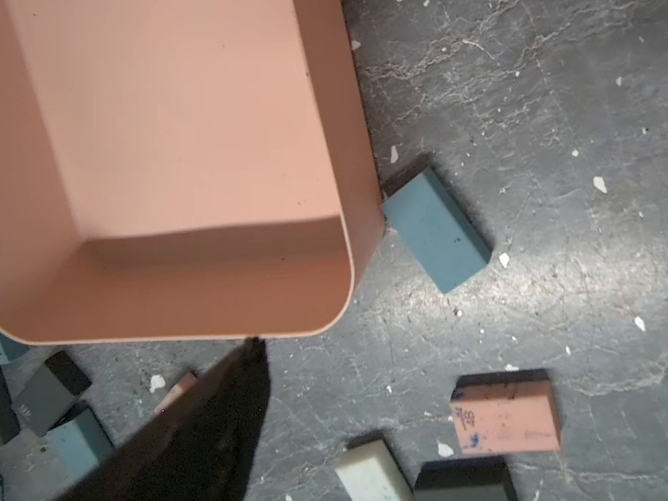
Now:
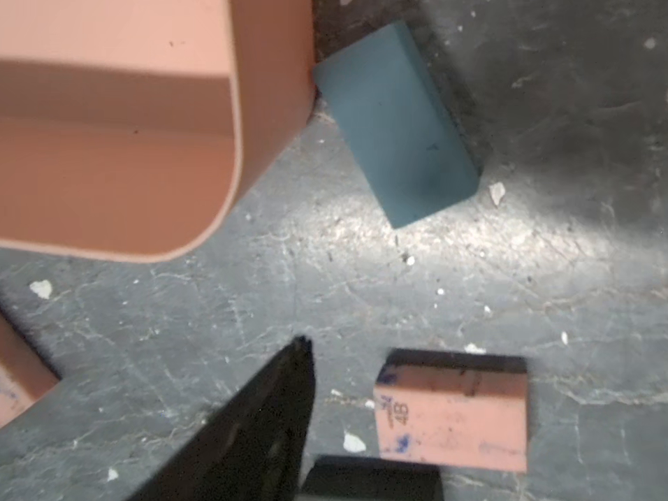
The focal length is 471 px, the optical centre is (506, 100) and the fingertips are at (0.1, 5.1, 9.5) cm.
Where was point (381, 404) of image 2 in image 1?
[456, 414]
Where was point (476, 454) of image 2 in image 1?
[523, 440]
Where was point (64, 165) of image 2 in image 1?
[249, 286]
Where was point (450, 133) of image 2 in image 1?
[468, 228]
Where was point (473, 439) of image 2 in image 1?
[519, 429]
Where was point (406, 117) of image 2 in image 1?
[439, 224]
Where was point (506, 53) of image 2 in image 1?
[492, 174]
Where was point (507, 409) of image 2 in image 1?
[537, 404]
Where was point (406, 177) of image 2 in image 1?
[446, 260]
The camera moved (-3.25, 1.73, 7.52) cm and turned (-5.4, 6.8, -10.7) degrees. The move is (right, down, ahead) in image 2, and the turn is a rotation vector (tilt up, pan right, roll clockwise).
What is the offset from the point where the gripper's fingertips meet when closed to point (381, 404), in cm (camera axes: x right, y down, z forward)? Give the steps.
Same point in image 1: (456, 414)
Lens distortion: small, but non-square pixels can throw off triangulation
Estimated depth ~ 13.7 cm
Right of the camera ~ -3.6 cm
Down from the camera ~ 8.2 cm
From the fingertips = (right, down, depth) - fingertips = (-3.6, 8.2, 13.7) - (0.1, 5.1, 9.5) = (-3.7, 3.1, 4.2) cm
Between the fingers? no
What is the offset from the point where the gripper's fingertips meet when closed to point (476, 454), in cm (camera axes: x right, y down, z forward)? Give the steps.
Same point in image 1: (523, 440)
Lens distortion: small, but non-square pixels can throw off triangulation
Estimated depth ~ 13.8 cm
Right of the camera ~ -0.9 cm
Down from the camera ~ 9.7 cm
From the fingertips = (right, down, depth) - fingertips = (-0.9, 9.7, 13.8) - (0.1, 5.1, 9.5) = (-1.0, 4.6, 4.3) cm
Between the fingers? no
